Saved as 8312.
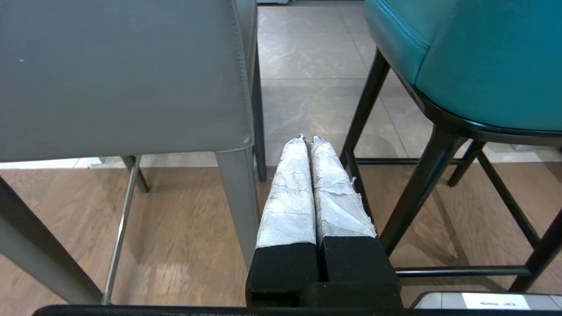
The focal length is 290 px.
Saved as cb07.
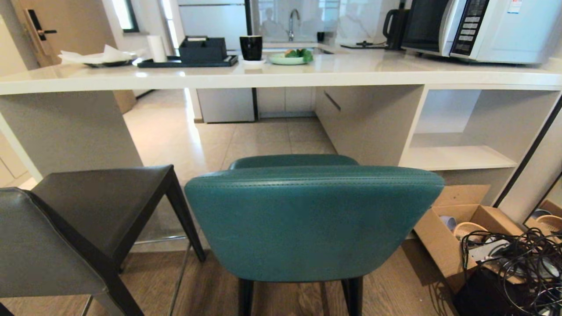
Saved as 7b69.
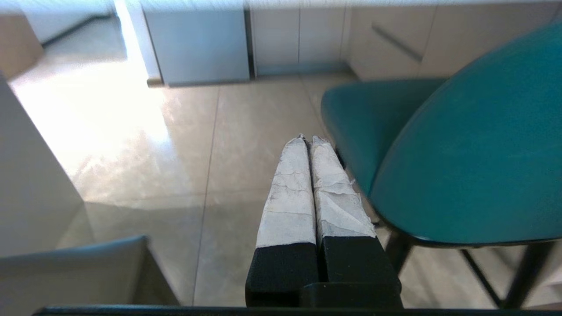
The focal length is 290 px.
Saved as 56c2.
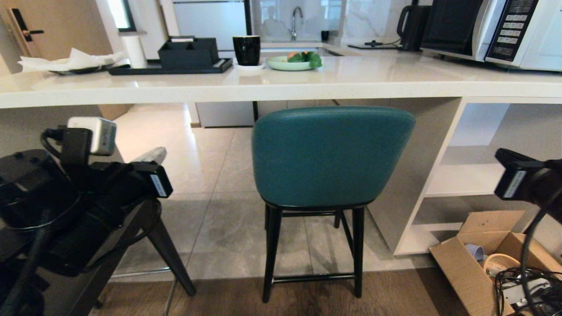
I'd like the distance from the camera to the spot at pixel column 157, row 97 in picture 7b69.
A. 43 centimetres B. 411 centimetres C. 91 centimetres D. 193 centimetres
D. 193 centimetres
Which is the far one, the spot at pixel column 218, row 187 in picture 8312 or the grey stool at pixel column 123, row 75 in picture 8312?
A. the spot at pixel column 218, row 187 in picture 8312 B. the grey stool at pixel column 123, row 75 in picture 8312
A. the spot at pixel column 218, row 187 in picture 8312
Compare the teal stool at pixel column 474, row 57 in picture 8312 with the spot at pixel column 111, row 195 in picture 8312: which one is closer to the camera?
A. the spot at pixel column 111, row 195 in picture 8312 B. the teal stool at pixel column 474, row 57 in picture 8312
B. the teal stool at pixel column 474, row 57 in picture 8312
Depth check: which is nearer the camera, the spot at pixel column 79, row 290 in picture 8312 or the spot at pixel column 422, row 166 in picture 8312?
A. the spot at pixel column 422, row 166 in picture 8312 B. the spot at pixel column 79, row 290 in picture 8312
A. the spot at pixel column 422, row 166 in picture 8312
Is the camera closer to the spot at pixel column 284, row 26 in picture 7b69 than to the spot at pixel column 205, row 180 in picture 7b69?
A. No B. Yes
A. No
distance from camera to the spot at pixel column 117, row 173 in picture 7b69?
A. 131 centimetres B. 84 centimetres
A. 131 centimetres
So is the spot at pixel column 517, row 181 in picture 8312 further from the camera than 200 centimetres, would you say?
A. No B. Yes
A. No
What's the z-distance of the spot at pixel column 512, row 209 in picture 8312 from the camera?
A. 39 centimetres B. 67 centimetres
B. 67 centimetres
